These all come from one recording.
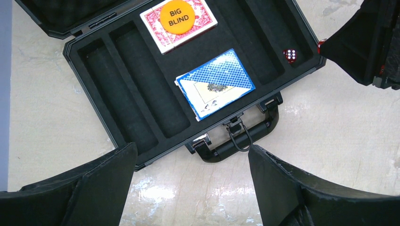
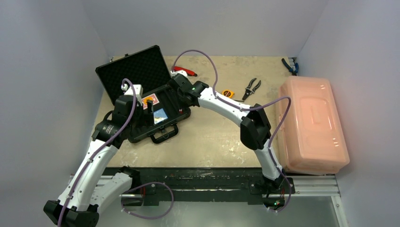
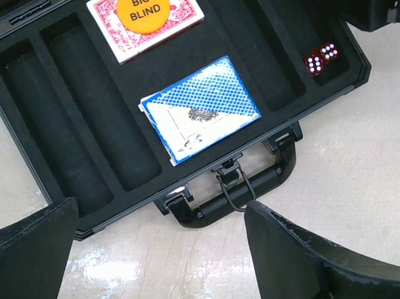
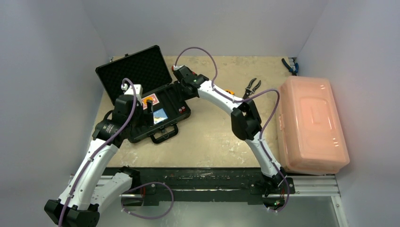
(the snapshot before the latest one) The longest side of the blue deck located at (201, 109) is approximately 9.1cm.
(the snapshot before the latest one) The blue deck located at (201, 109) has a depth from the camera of 27.8cm.
